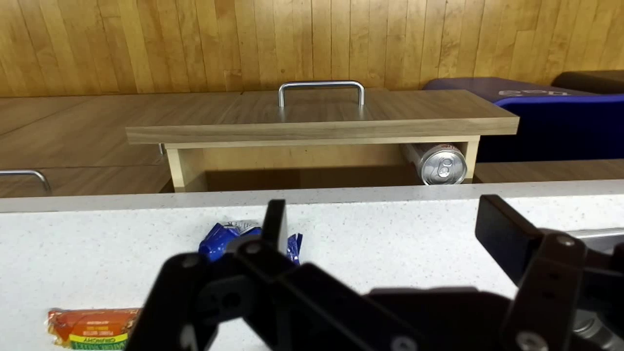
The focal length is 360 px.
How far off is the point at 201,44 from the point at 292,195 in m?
0.88

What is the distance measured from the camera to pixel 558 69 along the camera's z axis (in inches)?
44.88

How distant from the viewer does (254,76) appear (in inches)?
44.29

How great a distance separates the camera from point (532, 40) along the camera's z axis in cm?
110.0

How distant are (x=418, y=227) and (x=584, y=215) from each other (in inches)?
7.11

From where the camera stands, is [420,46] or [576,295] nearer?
[576,295]

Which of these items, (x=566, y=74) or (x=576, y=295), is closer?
(x=576, y=295)

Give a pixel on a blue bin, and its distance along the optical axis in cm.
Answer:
(560, 131), 76.0 cm

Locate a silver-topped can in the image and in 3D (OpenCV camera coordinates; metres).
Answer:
(443, 167), at (0.151, -0.010, 0.420)

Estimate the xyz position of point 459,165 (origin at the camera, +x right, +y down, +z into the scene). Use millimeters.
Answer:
(172, -13, 422)

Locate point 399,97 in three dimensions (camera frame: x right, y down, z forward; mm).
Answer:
(115, -106, 485)

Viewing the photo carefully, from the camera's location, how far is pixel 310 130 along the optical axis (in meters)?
0.39

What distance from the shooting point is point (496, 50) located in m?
1.11

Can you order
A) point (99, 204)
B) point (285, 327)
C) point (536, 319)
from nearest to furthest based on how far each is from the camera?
point (536, 319) → point (285, 327) → point (99, 204)

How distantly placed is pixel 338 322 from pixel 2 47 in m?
1.46

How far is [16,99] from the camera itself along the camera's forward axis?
40.75 inches

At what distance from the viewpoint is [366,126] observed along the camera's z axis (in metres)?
0.39

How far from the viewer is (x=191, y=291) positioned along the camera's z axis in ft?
0.32

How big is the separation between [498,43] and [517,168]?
2.510 ft
